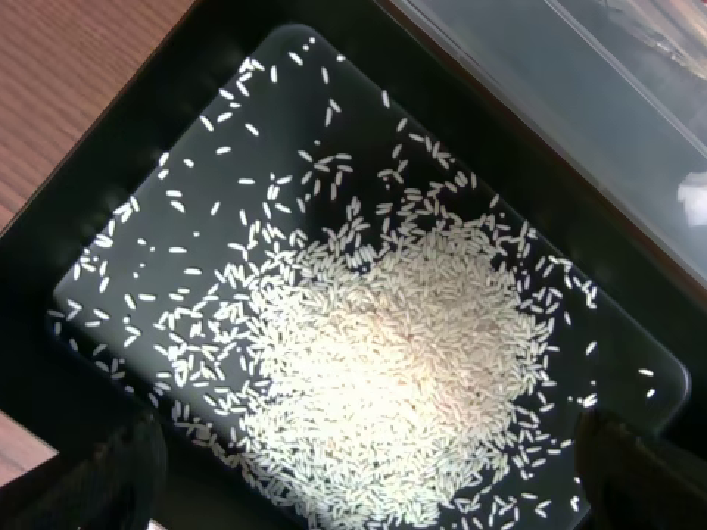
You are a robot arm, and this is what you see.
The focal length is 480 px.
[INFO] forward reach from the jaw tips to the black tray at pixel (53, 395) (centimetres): 7.6
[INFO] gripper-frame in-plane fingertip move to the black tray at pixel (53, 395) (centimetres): left: 12.4, then down: 5.7
